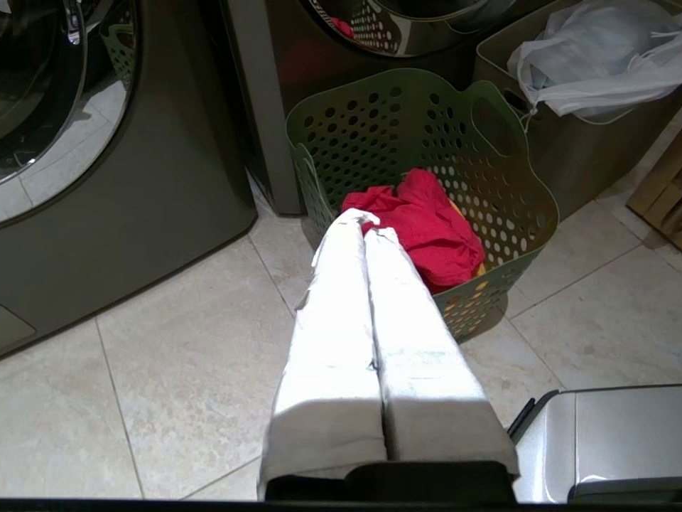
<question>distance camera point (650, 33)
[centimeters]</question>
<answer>75 cm</answer>
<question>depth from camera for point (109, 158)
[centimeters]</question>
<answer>65 cm</answer>
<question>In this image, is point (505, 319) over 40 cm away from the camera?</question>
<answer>yes</answer>
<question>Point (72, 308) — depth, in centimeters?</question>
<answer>81 cm</answer>
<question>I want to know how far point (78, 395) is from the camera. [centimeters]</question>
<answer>78 cm</answer>
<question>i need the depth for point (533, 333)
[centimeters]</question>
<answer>82 cm</answer>
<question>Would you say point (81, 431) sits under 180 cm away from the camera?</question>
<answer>yes</answer>
